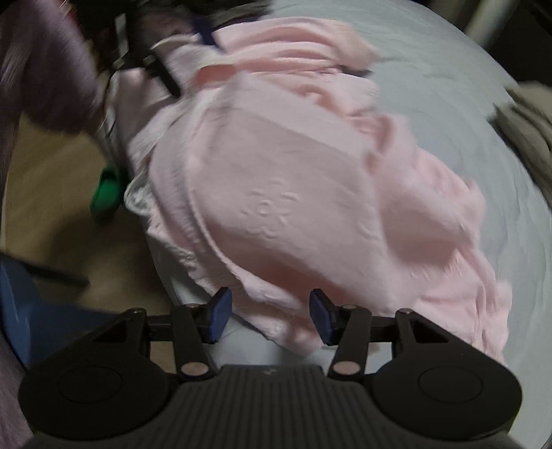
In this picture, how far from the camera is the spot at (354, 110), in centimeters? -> 24.5 centimeters.
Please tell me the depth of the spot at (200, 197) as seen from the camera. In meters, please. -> 0.152 meters.
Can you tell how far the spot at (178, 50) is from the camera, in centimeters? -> 19.2 centimeters.
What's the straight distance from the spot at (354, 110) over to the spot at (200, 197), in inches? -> 7.6 inches.
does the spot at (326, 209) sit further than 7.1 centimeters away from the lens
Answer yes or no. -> Yes.
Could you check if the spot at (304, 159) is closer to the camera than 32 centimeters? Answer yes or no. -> Yes.
